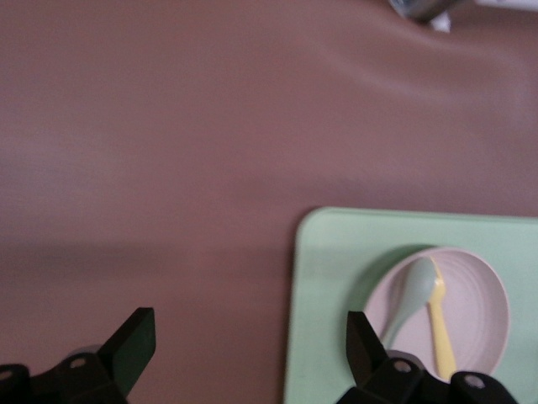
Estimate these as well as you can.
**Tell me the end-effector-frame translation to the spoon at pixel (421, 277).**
Right 0.180 m, down 0.037 m, forward 0.201 m.

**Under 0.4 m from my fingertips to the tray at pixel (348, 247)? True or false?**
True.

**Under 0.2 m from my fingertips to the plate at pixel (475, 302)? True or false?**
False.

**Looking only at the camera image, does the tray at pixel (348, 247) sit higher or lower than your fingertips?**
Higher.

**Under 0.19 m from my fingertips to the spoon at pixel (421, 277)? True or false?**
False.

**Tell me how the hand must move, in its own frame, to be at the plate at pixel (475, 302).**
Right 0.263 m, down 0.078 m, forward 0.231 m.

